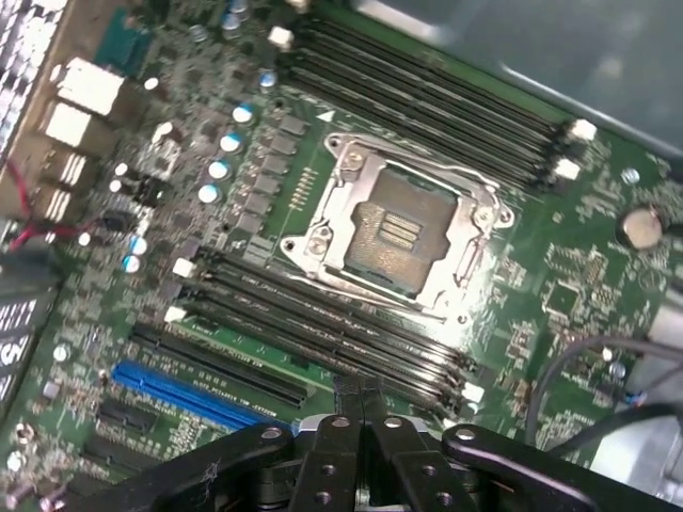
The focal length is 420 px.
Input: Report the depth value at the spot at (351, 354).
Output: 21.0cm.
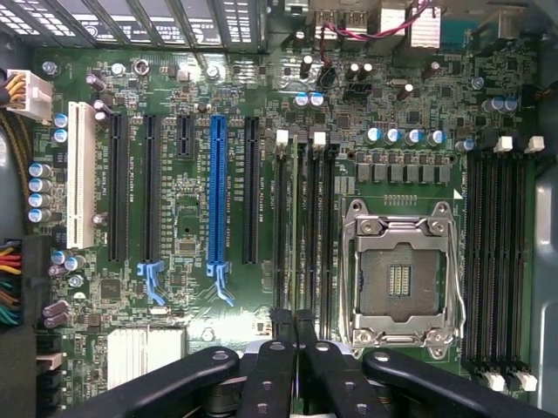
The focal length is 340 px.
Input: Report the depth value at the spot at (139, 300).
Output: 21.6cm.
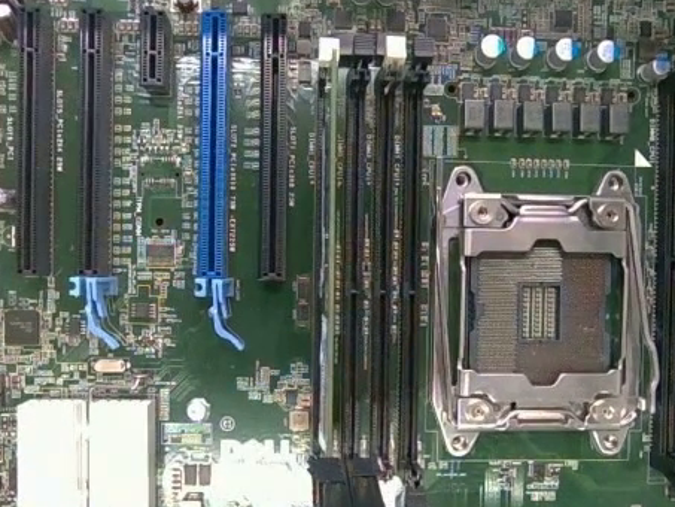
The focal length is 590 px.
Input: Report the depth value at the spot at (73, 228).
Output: 20.4cm.
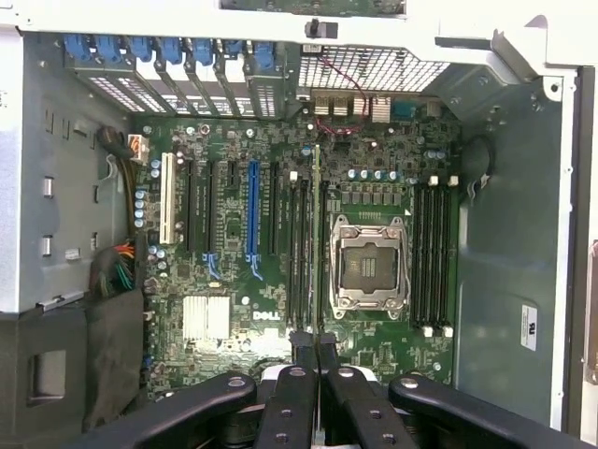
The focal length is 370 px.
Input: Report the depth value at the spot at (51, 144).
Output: 24.2cm.
